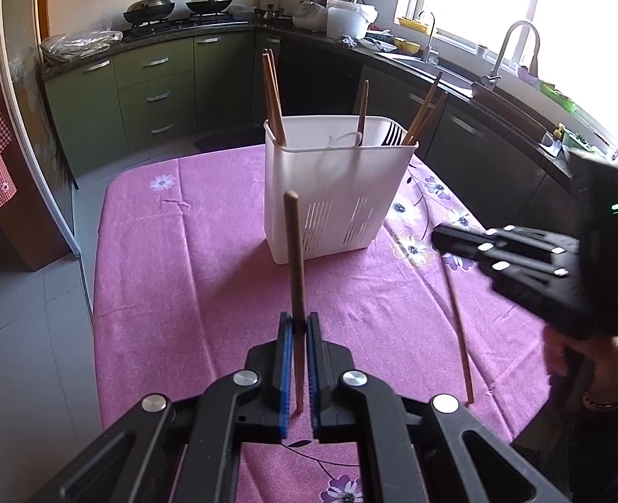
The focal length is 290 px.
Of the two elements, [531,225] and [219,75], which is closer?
[531,225]

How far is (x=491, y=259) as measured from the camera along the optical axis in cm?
17.4

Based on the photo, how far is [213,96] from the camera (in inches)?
61.90

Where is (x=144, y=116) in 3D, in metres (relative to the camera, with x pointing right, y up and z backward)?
(-0.958, 0.796, -1.374)

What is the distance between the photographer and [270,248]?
1.080ft

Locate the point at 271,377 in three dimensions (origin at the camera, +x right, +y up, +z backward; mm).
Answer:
(-11, -38, -83)

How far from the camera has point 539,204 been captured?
2.237 ft

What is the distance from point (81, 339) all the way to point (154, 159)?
3.893ft

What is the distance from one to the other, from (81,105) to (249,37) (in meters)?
1.052

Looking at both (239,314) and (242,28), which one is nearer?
(239,314)

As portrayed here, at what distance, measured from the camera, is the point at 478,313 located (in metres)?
0.332

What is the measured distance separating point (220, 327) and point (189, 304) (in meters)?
0.044

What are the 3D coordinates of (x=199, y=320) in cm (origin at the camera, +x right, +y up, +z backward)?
(-11.3, -7.1, -28.0)

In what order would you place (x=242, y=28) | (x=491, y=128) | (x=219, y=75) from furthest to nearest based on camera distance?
(x=219, y=75) > (x=242, y=28) > (x=491, y=128)

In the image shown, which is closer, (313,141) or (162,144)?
(313,141)

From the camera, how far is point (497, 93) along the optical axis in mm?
1016

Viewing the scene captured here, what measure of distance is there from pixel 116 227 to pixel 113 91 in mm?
1388

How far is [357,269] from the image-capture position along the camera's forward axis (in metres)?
0.352

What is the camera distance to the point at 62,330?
84.7cm

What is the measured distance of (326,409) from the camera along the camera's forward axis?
0.073 m

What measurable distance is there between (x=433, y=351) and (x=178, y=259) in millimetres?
315

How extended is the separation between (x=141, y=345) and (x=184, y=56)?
1640 mm

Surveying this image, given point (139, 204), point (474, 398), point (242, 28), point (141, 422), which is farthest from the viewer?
point (242, 28)
